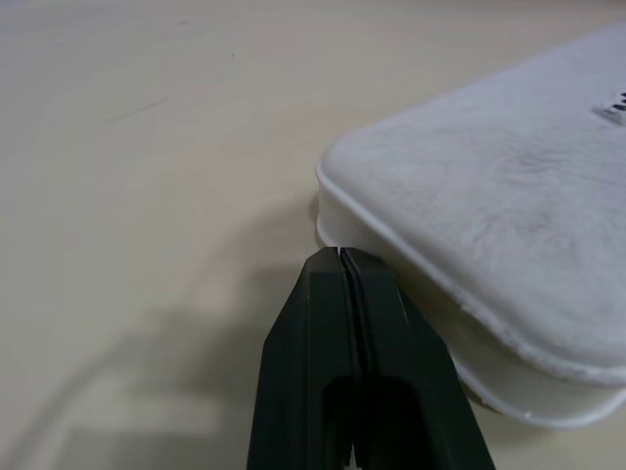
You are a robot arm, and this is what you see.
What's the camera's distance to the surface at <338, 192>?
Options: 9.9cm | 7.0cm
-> 9.9cm
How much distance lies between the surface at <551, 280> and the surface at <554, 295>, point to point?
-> 0.3cm.
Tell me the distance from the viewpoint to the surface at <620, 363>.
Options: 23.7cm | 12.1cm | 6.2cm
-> 6.2cm
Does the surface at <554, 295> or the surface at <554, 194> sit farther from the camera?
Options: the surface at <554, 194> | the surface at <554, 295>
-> the surface at <554, 194>
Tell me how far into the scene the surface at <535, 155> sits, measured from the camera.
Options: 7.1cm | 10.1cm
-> 10.1cm
